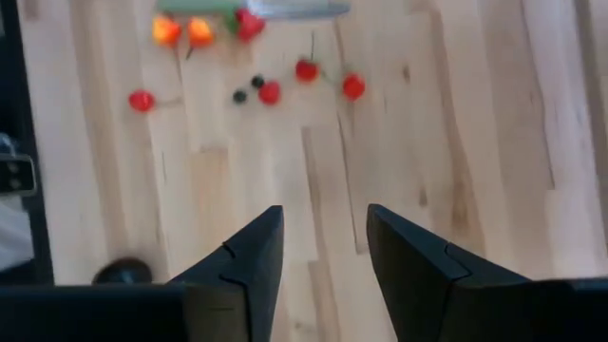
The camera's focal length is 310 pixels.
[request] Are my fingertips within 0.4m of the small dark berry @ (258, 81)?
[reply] Yes
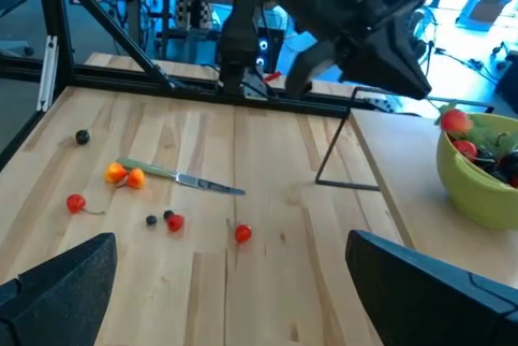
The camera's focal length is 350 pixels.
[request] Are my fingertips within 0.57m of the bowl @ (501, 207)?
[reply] Yes
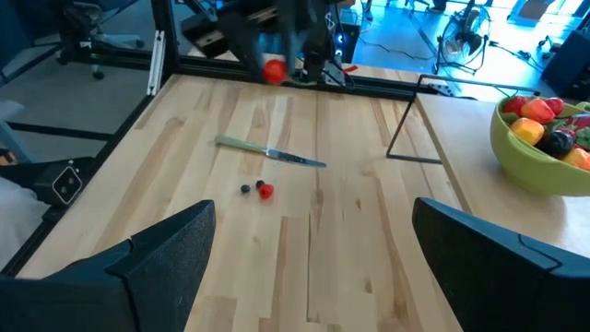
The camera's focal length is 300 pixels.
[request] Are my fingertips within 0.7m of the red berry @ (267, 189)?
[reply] Yes
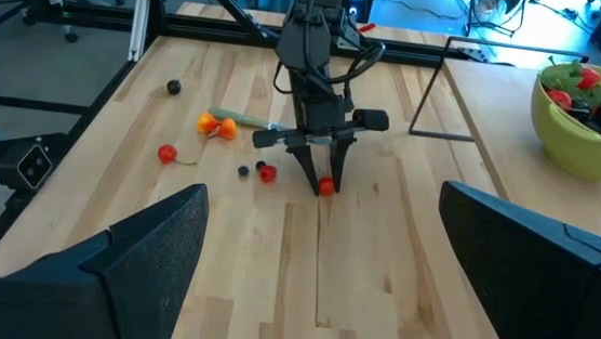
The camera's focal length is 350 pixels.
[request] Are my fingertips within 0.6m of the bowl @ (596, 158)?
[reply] Yes
